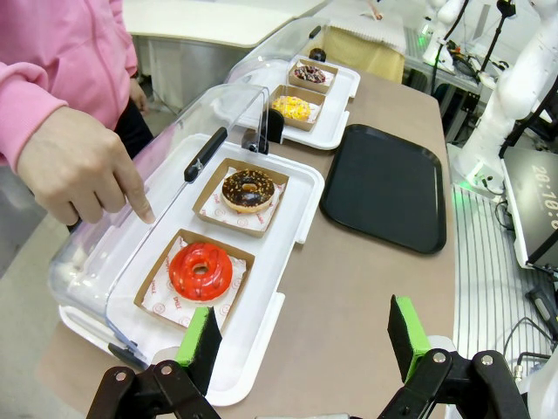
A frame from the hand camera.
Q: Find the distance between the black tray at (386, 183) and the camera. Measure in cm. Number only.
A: 66.2
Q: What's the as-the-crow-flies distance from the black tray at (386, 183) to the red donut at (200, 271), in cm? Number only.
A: 43.5
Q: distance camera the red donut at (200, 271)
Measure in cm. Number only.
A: 45.6
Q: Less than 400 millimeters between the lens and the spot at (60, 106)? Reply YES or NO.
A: YES
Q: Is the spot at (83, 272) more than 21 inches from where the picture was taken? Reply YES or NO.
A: NO
